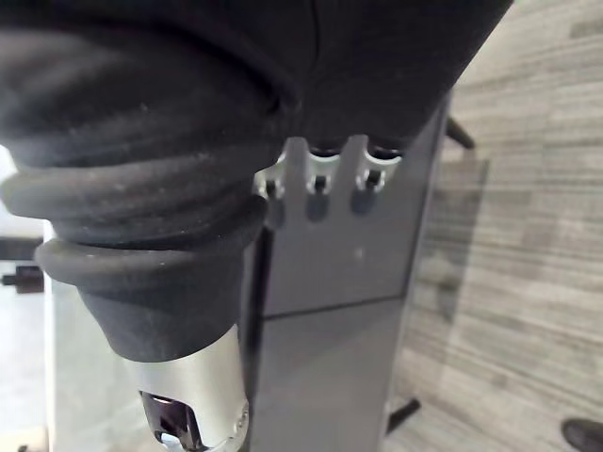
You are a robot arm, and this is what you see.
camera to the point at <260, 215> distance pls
It's 7.6 cm away.
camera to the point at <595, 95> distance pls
It's 51.5 cm away.
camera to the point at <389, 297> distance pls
It's 57.4 cm away.
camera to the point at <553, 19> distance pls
It's 55.6 cm away.
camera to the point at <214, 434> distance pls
It's 8.1 cm away.
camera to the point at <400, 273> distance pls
It's 59.1 cm away.
